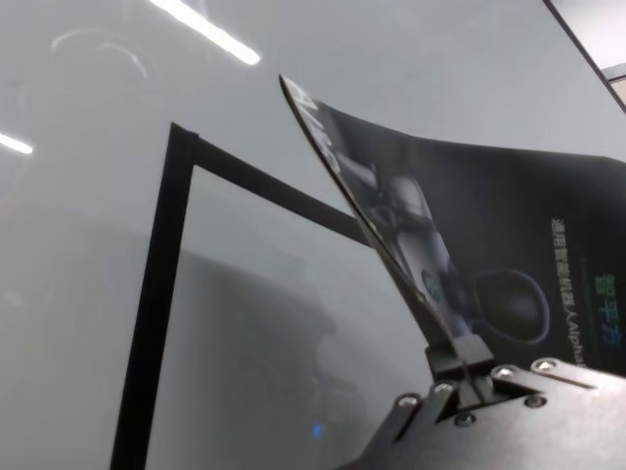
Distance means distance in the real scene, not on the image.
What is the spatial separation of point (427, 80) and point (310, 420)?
0.299m

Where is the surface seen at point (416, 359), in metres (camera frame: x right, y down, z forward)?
(0.067, 0.079, 0.411)

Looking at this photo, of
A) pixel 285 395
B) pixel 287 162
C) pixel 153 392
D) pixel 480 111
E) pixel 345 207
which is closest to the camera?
pixel 153 392

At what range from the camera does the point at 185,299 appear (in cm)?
27.8

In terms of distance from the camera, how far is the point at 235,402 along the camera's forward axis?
0.288 metres

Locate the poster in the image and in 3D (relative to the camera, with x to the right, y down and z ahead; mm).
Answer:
(489, 225), at (71, -9, 246)

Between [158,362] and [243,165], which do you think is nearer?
[158,362]

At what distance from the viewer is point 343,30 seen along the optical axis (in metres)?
0.407

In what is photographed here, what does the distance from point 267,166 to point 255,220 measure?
35mm

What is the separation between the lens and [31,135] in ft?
0.782

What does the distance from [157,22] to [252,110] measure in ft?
0.220

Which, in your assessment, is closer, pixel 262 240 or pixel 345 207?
pixel 262 240

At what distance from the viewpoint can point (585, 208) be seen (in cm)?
27.8

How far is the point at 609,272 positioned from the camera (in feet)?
0.873

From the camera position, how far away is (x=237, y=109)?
325 millimetres

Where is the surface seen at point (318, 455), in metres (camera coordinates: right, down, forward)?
(-0.001, 0.114, 0.323)

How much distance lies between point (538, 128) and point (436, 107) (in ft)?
0.780

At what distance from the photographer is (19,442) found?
0.703 ft
